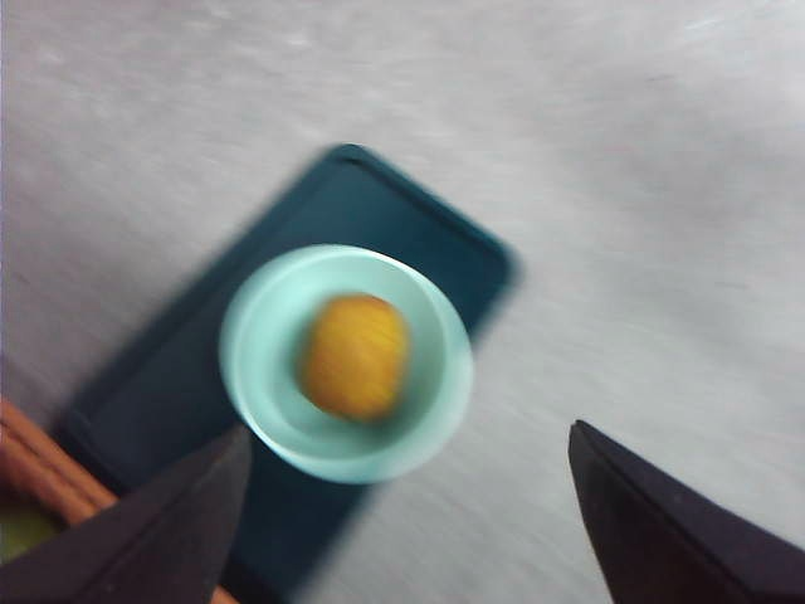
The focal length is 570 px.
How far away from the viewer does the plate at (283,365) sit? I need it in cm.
33.2cm
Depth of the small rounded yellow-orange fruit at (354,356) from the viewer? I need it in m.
0.306m
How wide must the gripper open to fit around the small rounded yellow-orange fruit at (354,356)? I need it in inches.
2.3in
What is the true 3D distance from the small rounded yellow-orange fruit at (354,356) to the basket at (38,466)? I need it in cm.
14.9cm
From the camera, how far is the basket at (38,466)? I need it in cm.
24.9cm
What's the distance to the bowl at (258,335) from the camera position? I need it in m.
0.312m
